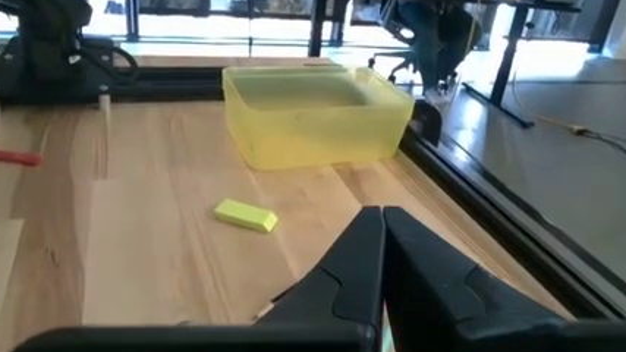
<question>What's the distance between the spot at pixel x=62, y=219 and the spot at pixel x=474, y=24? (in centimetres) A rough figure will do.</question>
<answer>Close to 295 cm.</answer>
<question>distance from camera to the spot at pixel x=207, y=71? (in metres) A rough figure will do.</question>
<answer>It's about 0.64 m away.</answer>
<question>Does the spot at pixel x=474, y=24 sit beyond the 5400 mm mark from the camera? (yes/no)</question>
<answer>no</answer>
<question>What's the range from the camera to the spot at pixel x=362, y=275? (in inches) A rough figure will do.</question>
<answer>It's roughly 3 in from the lens.</answer>
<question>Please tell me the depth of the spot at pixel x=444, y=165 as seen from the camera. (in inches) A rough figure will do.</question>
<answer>The spot at pixel x=444, y=165 sits about 19 in away.</answer>
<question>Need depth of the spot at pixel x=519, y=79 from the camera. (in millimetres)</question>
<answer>About 3773 mm.</answer>
